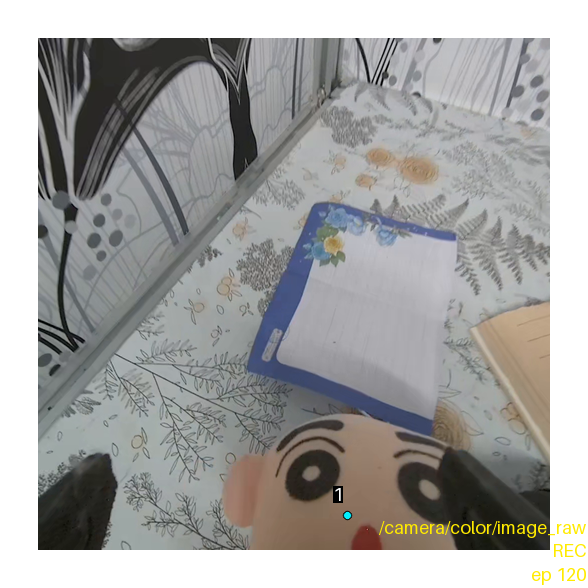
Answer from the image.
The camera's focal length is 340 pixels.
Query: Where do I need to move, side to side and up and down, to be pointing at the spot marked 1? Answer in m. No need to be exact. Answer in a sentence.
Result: In the plane perpendicular to the gripper's axis, the tool must move to align with the spot marked 1 by 0.03 m right and 0.05 m down.
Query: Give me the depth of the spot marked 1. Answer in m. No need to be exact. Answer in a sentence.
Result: The spot marked 1 has a depth from the camera of 0.13 m.
